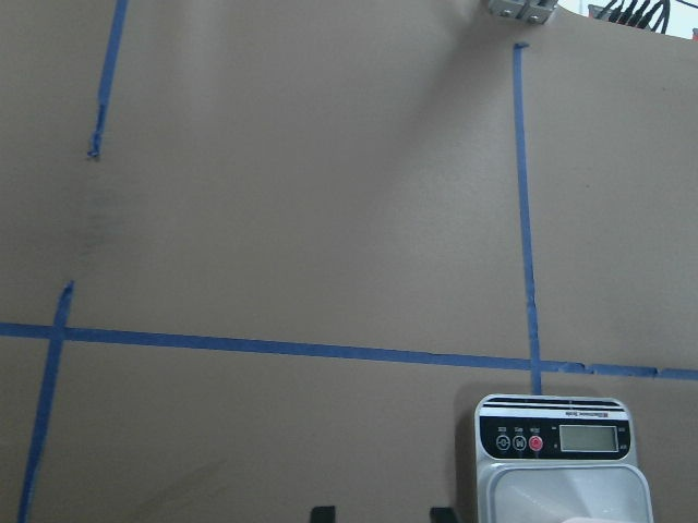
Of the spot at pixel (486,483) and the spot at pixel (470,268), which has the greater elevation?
It's the spot at pixel (486,483).
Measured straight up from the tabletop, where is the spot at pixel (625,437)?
It's 20 millimetres up.
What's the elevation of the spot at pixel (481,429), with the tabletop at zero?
Its height is 19 millimetres.
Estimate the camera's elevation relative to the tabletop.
The camera is at 425 millimetres.
